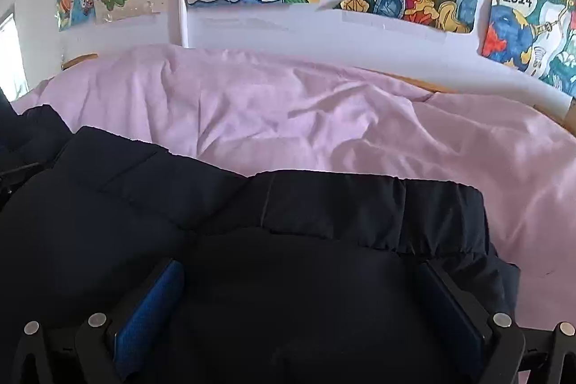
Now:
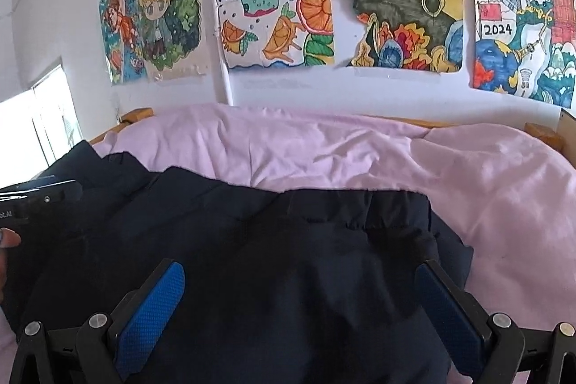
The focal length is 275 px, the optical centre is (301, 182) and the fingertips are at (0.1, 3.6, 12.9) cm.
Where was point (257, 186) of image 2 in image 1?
[207, 155]
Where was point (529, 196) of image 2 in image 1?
[572, 193]
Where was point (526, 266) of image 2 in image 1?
out of view
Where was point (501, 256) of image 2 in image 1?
[548, 271]
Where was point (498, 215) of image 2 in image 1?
[542, 214]
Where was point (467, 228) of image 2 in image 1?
[506, 229]
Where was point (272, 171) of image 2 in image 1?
[229, 129]
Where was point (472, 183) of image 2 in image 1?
[503, 166]
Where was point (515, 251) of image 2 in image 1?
[564, 265]
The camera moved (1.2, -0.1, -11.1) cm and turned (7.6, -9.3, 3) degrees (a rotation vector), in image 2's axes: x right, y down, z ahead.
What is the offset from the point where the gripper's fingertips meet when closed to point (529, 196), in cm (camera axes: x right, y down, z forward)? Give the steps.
Match in image 1: (572, 193)
Lens distortion: too large to triangulate
Depth ≈ 22.0 cm
Right of the camera ≈ 24.6 cm
Down from the camera ≈ 1.5 cm
Offset = (right, down, depth) − fingertips = (24.6, 1.5, 22.0) − (0.1, 3.6, 12.9) = (24.5, -2.1, 9.1) cm
Is that point where the fingertips would close? no
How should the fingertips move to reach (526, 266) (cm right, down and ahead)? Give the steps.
Match in image 1: out of view, so can't triangulate
Depth ≈ 17.5 cm
Right of the camera ≈ 20.0 cm
Down from the camera ≈ 7.5 cm
Offset = (right, down, depth) − fingertips = (20.0, 7.5, 17.5) − (0.1, 3.6, 12.9) = (19.9, 3.9, 4.6) cm
Is that point where the fingertips would close? no
